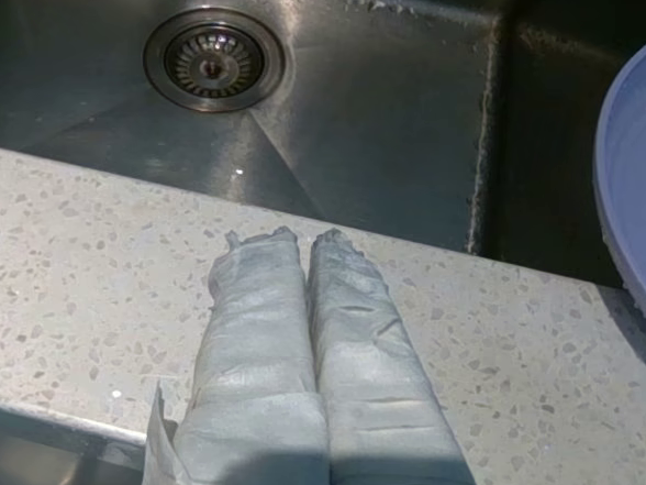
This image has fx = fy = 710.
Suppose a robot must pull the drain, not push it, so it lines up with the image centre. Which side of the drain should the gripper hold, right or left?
Right.
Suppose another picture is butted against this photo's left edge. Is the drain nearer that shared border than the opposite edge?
Yes.
